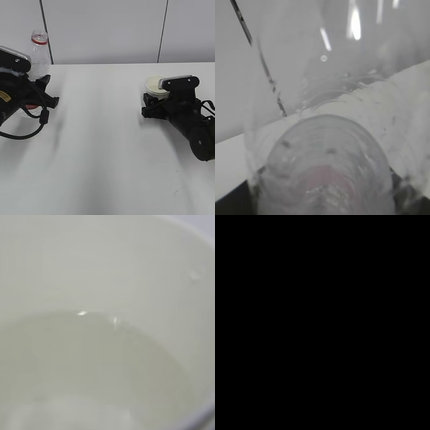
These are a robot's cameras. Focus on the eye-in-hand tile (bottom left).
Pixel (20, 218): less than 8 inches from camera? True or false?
True.

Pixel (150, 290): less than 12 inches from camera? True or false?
True.

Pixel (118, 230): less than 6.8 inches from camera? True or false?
True.

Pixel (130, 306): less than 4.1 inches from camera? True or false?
False.

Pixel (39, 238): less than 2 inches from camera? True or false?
False.

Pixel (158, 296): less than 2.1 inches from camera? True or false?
False.

